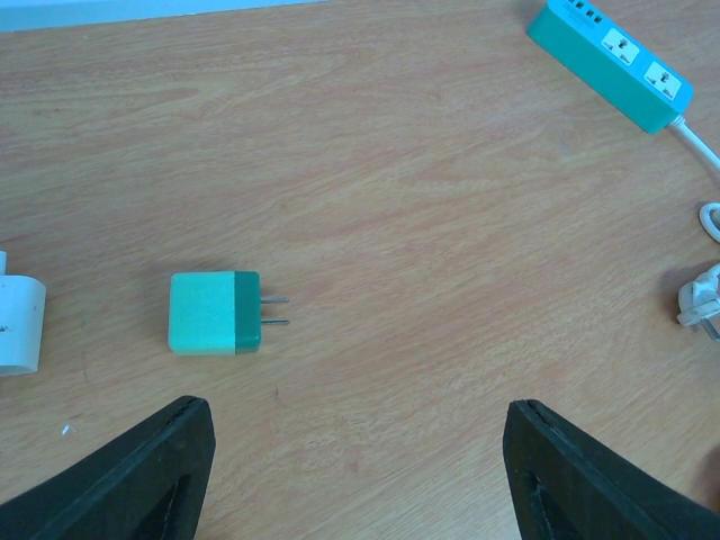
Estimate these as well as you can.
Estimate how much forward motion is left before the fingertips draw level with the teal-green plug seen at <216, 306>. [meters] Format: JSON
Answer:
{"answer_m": 0.119}
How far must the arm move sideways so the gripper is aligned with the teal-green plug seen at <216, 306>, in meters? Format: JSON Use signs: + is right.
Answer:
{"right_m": -0.073}
